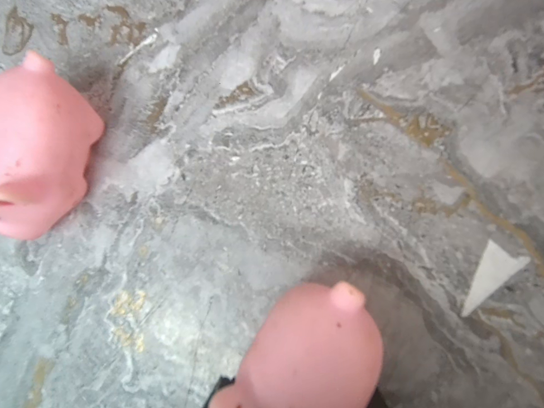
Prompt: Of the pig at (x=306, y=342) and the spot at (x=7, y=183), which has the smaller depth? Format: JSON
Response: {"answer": "pig at (x=306, y=342)"}

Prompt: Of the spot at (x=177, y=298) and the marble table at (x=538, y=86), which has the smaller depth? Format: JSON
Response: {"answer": "marble table at (x=538, y=86)"}

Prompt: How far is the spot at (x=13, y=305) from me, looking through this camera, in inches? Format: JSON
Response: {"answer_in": 5.2}

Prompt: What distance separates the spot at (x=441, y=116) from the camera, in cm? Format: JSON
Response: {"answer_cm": 9.7}

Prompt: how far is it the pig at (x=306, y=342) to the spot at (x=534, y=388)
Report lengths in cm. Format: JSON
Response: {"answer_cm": 6.0}

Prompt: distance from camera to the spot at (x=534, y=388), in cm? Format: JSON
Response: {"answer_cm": 8.8}

